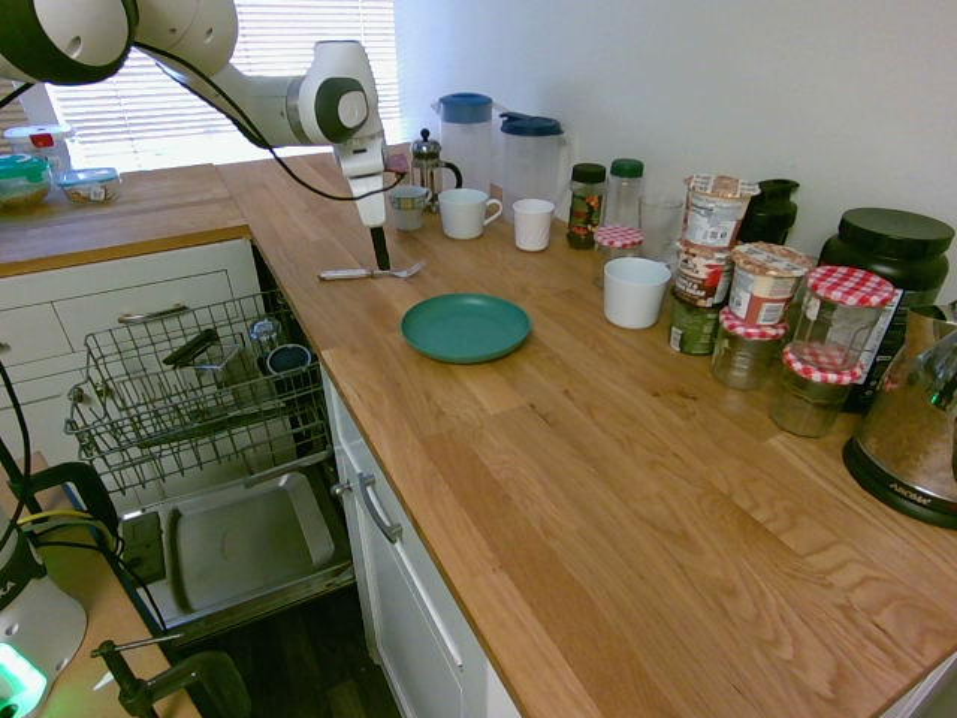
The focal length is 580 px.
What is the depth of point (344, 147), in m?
0.89
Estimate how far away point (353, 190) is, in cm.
87.1
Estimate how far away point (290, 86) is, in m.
0.78
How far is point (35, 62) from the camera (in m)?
0.42
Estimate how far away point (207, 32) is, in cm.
57.7
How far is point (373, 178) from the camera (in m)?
0.87
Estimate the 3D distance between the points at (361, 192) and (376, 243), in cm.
10.6
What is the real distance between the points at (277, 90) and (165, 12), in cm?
25.3
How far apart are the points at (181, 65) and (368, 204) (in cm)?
32.1
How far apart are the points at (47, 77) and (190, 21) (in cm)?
17.3
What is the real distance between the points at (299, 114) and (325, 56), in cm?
10.0
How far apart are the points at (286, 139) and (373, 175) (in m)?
0.13
